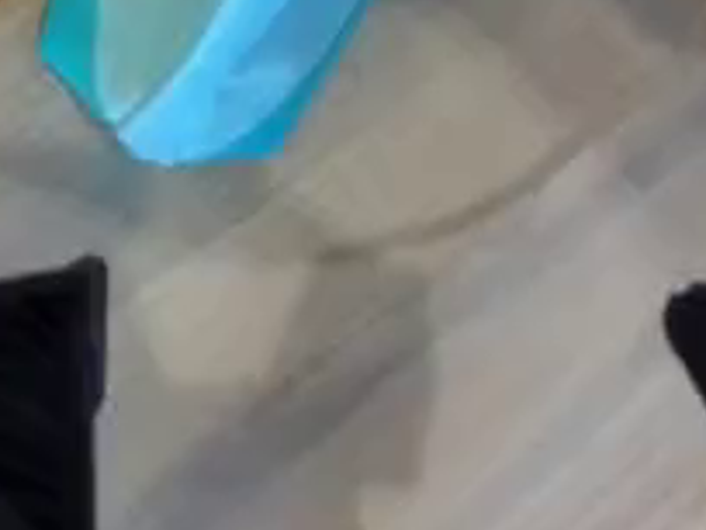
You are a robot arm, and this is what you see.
[INFO] proximity winner the surface at 88,181 vs the surface at 659,275: surface at 88,181
[INFO] depth reading for the surface at 198,490 (meters): 0.364
[INFO] est. distance the surface at 88,181 to the surface at 693,12 (meters): 0.208
